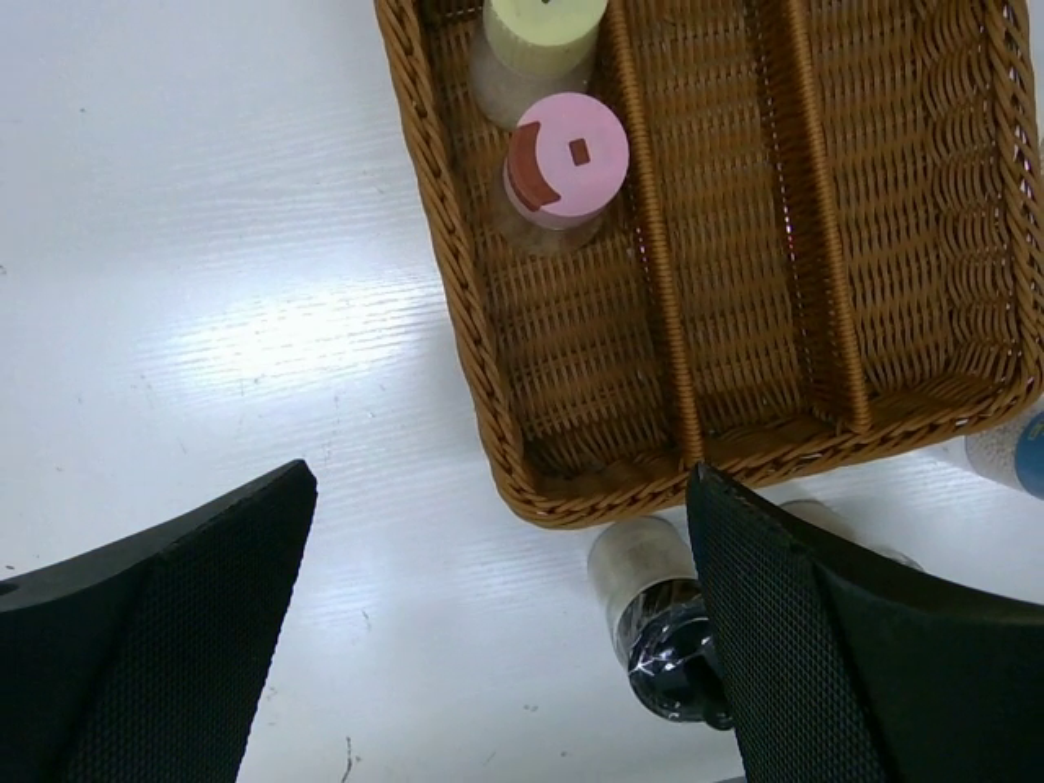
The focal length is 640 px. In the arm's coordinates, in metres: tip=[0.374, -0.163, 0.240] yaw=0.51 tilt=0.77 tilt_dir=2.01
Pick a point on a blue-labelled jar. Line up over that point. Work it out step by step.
Blue-labelled jar: pixel (1015, 457)
Where the gripper would land: (488, 393)
Offset right in the image ≈ 0.298 m
Offset up in the image ≈ -0.038 m
Image right, in the arm's axes = (cos(yaw), sin(yaw)) = (cos(0.51), sin(0.51)) = (0.873, 0.488)
Image up, in the arm's axes = (-sin(yaw), cos(yaw)) = (-0.488, 0.873)
Move = offset right × image right + offset up × image up = 0.298 × (0.873, 0.488) + (-0.038) × (-0.488, 0.873) = (0.279, 0.112) m
New position = tip + move = (0.374, -0.163) + (0.279, 0.112) = (0.653, -0.051) m
Distance to move = √(0.279² + 0.112²) = 0.301 m
Lined up to begin with (within 0.02 m)? 0.301 ≥ 0.02, so no
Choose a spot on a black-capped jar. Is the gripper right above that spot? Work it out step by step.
Black-capped jar: pixel (653, 612)
Where the gripper would land: (488, 393)
Offset right in the image ≈ 0.075 m
Offset up in the image ≈ -0.096 m
Image right, in the arm's axes = (cos(yaw), sin(yaw)) = (cos(0.51), sin(0.51)) = (0.873, 0.488)
Image up, in the arm's axes = (-sin(yaw), cos(yaw)) = (-0.488, 0.873)
Move = offset right × image right + offset up × image up = 0.075 × (0.873, 0.488) + (-0.096) × (-0.488, 0.873) = (0.112, -0.047) m
New position = tip + move = (0.374, -0.163) + (0.112, -0.047) = (0.486, -0.210) m
Distance to move = √(0.112² + (-0.047)²) = 0.121 m
Lined up (within 0.02 m)? 0.121 ≥ 0.02, so no
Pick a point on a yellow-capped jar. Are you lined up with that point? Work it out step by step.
Yellow-capped jar: pixel (544, 33)
Where the gripper would land: (488, 393)
Offset right in the image ≈ 0.020 m
Offset up in the image ≈ 0.142 m
Image right, in the arm's axes = (cos(yaw), sin(yaw)) = (cos(0.51), sin(0.51)) = (0.873, 0.488)
Image up, in the arm's axes = (-sin(yaw), cos(yaw)) = (-0.488, 0.873)
Move = offset right × image right + offset up × image up = 0.020 × (0.873, 0.488) + 0.142 × (-0.488, 0.873) = (-0.052, 0.134) m
New position = tip + move = (0.374, -0.163) + (-0.052, 0.134) = (0.322, -0.029) m
Distance to move = √((-0.052)² + 0.134²) = 0.144 m
Lined up (within 0.02 m)? 0.144 ≥ 0.02, so no
